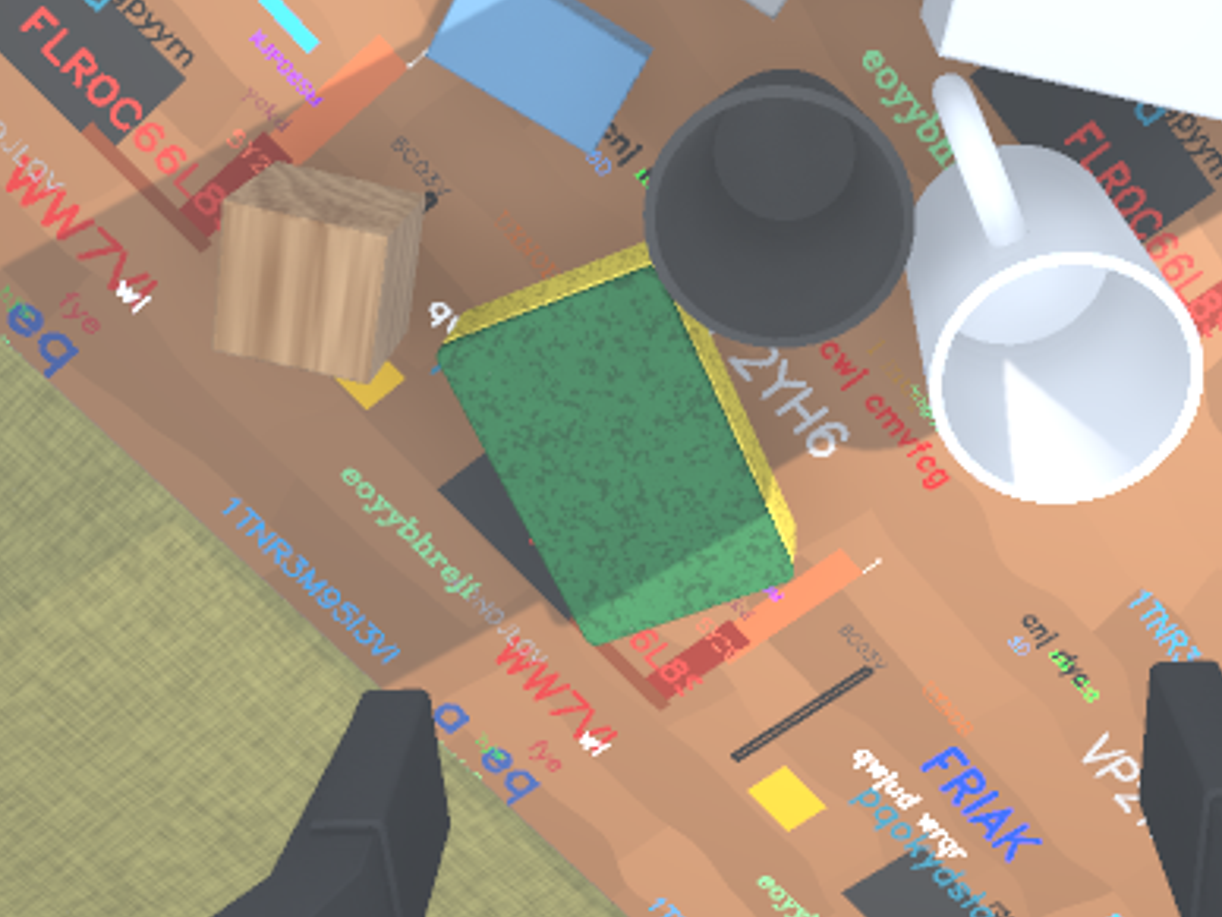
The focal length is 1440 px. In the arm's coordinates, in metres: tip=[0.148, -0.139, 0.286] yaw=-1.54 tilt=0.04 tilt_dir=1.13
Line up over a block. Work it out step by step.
Block: pixel (536, 48)
Spot straight below the gripper: (805, 139)
Gap right in the image ≈ -0.076 m
Gap up in the image ≈ 0.031 m
Image right, in the arm's axes = (cos(yaw), sin(yaw)) = (cos(-1.54), sin(-1.54)) = (0.031, -1.000)
Image up, in the arm's axes = (-sin(yaw), cos(yaw)) = (1.000, 0.031)
Move = gap right · image right + gap up · image up = -0.076 · (0.031, -1.000) + 0.031 · (1.000, 0.031) = (0.029, 0.077) m
Goal = tip + move = (0.148, -0.139) + (0.029, 0.077) = (0.177, -0.062) m
Length of the move = √(0.029² + 0.077²) = 0.082 m
Lined up before the move (within 0.02 m)? 0.082 ≥ 0.02, so no
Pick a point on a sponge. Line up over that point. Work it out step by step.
Sponge: pixel (622, 445)
Spot straight below the gripper: (805, 139)
Gap right in the image ≈ -0.059 m
Gap up in the image ≈ -0.085 m
Image right, in the arm's axes = (cos(yaw), sin(yaw)) = (cos(-1.54), sin(-1.54)) = (0.031, -1.000)
Image up, in the arm's axes = (-sin(yaw), cos(yaw)) = (1.000, 0.031)
Move = gap right · image right + gap up · image up = -0.059 · (0.031, -1.000) + (-0.085) · (1.000, 0.031) = (-0.087, 0.056) m
Goal = tip + move = (0.148, -0.139) + (-0.087, 0.056) = (0.061, -0.083) m
Length of the move = √((-0.087)² + 0.056²) = 0.103 m
Lined up before the move (within 0.02 m)? 0.103 ≥ 0.02, so no
